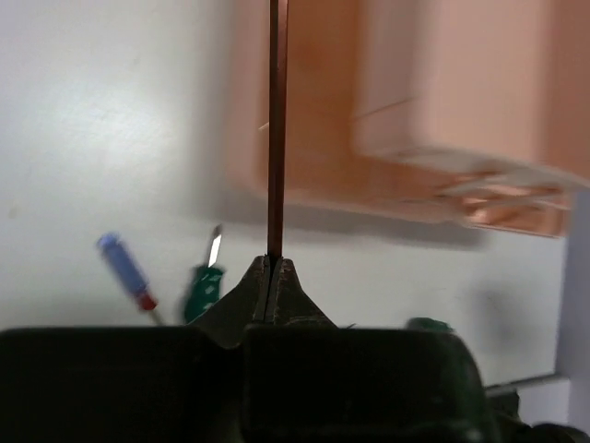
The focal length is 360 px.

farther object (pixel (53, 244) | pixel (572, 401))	Pixel (572, 401).
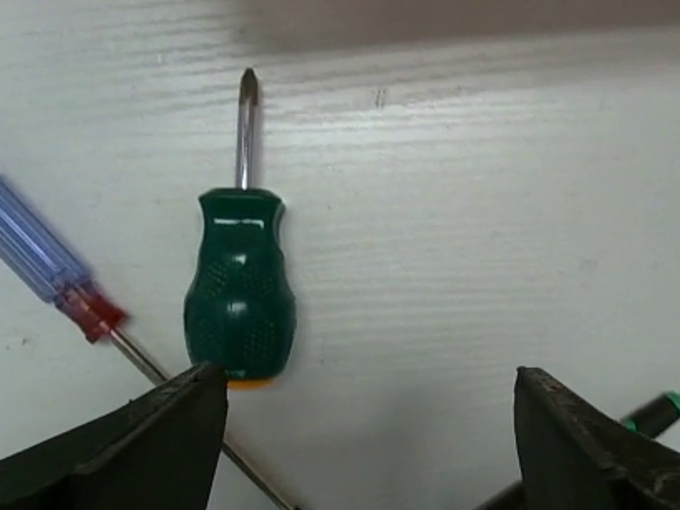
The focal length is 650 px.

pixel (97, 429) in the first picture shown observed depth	2.8 cm.
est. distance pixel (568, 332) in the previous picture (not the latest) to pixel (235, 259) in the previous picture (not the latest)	71.9 cm.
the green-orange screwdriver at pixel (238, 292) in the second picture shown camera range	19.5 cm.
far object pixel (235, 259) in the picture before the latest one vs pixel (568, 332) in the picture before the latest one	Pixel (568, 332) in the picture before the latest one.
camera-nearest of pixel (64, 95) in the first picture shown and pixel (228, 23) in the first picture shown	Pixel (64, 95) in the first picture shown.
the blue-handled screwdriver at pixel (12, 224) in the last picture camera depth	20.9 cm.
